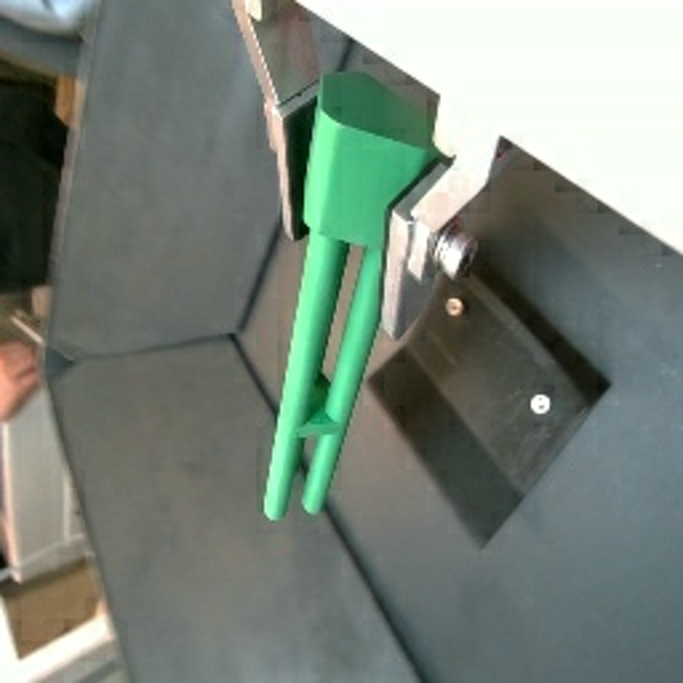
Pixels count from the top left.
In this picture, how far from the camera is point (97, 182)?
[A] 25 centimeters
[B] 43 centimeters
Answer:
B
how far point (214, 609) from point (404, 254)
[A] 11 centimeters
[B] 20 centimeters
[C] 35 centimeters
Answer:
C
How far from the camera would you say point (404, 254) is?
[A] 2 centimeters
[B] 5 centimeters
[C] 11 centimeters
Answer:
C
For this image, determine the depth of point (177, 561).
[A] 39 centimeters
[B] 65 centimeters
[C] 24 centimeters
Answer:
A
